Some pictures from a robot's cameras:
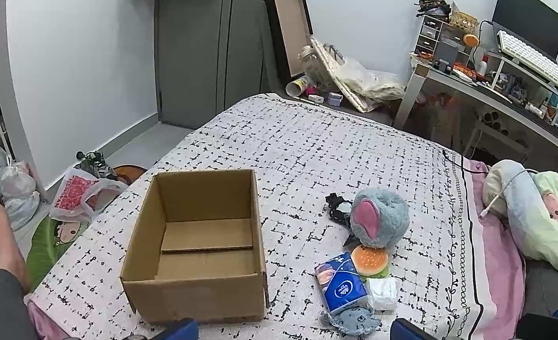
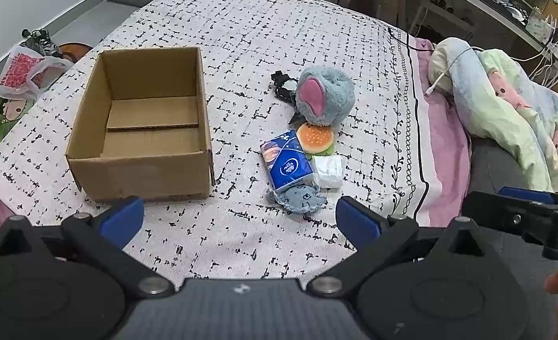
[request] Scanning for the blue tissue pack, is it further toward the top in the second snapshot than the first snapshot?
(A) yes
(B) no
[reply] A
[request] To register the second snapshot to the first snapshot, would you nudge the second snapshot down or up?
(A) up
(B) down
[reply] B
